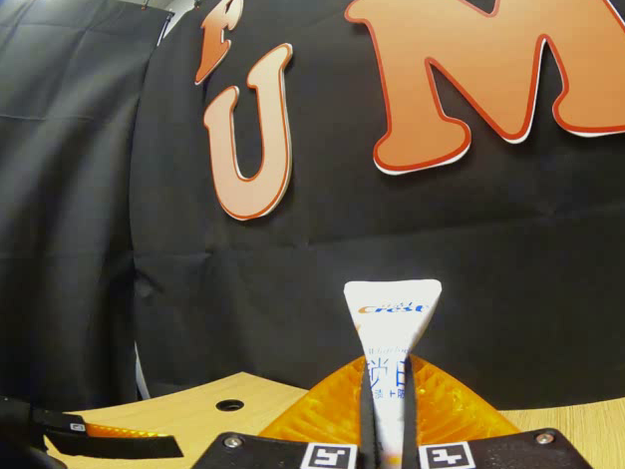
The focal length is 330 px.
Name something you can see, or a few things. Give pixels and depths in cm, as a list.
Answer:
- white toothpaste tube (391,340): 13.6 cm

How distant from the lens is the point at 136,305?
2.436 feet

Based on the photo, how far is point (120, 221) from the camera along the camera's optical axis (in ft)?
2.36

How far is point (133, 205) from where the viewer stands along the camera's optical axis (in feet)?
2.44

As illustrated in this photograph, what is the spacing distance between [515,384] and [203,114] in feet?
2.63

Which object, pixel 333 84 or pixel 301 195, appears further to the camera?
pixel 301 195

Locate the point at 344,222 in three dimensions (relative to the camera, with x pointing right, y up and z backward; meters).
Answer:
(0.041, 0.018, -0.409)

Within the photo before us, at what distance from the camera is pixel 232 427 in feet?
1.35

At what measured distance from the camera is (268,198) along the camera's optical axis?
50.3cm

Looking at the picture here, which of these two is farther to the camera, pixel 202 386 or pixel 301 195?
pixel 202 386

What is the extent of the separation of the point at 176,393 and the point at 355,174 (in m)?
0.62

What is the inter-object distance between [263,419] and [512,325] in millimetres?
414

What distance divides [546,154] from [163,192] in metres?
0.77

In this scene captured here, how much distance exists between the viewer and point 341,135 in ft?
1.27

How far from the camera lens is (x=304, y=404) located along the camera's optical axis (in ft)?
0.32

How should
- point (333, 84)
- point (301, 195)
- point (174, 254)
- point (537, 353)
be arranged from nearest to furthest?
point (537, 353)
point (333, 84)
point (301, 195)
point (174, 254)

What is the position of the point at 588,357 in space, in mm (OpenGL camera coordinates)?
(289, -165, -225)

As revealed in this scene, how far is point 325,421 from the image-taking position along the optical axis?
86mm
